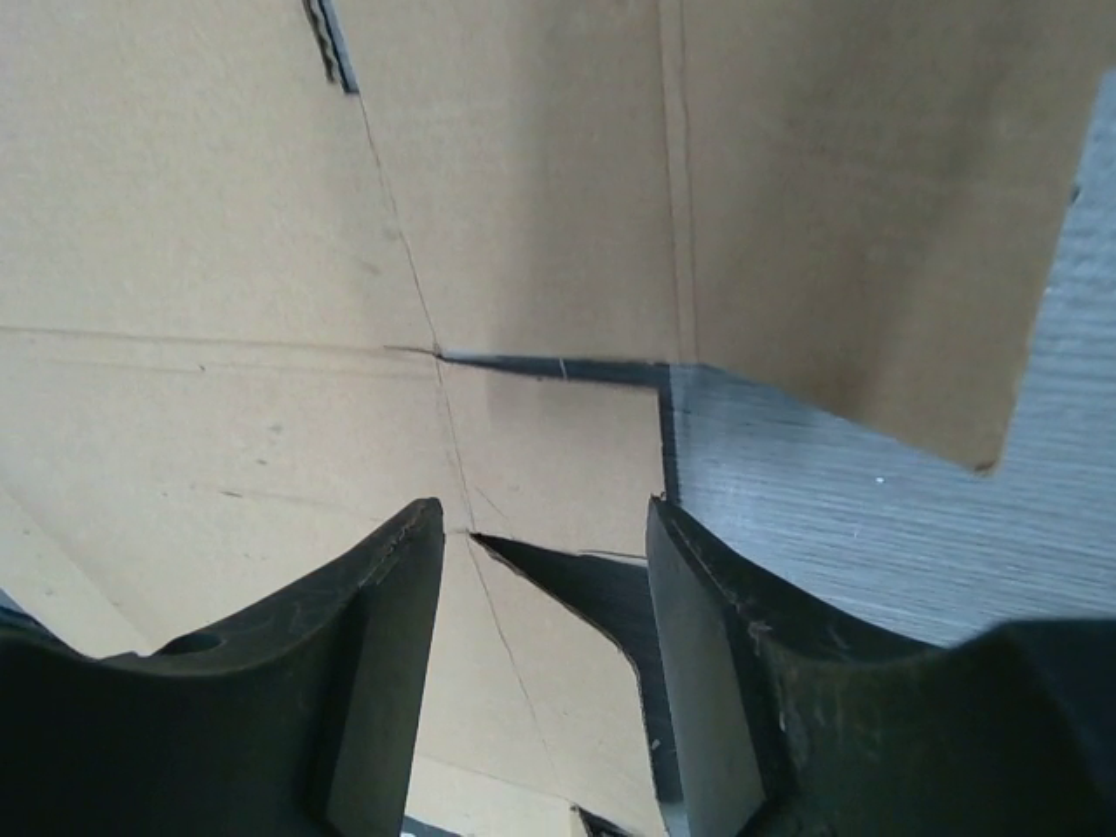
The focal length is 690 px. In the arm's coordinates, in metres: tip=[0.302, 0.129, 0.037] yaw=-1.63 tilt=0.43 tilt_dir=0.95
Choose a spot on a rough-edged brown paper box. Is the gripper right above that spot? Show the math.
Rough-edged brown paper box: pixel (808, 196)
Where the gripper would land: (580, 435)
Gap right in the picture: about 0.041 m
Gap up in the picture: about 0.066 m
Picture right, in the arm's axes = (cos(yaw), sin(yaw)) = (cos(-1.63), sin(-1.63)) = (-0.059, -0.998)
Picture up, in the arm's axes = (-sin(yaw), cos(yaw)) = (0.998, -0.059)
Move = gap right * picture right + gap up * picture up = 0.041 * (-0.059, -0.998) + 0.066 * (0.998, -0.059) = (0.063, -0.045) m
New position = tip + move = (0.302, 0.129) + (0.063, -0.045) = (0.365, 0.084) m
Distance to move = sqrt(0.063^2 + (-0.045)^2) = 0.077 m
Lined up (within 0.02 m)? 0.077 >= 0.02, so no
